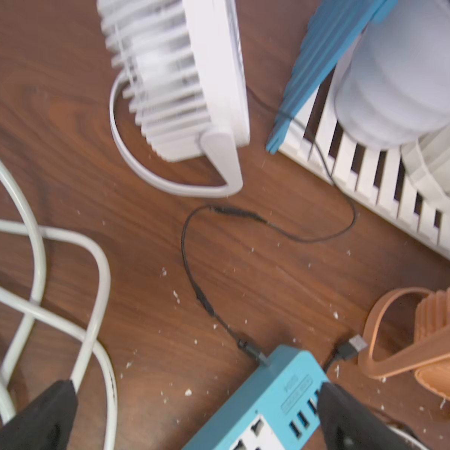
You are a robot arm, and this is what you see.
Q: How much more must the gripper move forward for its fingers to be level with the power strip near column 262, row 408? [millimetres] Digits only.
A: 52
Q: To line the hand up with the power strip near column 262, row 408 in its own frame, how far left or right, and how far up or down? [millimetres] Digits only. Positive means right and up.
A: [52, -108]
